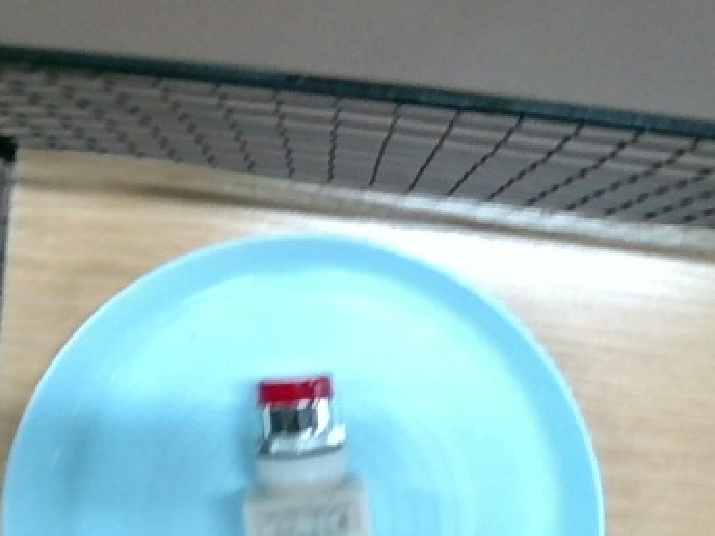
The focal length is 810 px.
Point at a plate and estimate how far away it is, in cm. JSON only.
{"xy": [134, 449], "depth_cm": 26.4}
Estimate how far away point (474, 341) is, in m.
0.258
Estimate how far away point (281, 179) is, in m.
0.261
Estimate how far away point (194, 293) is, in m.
0.256
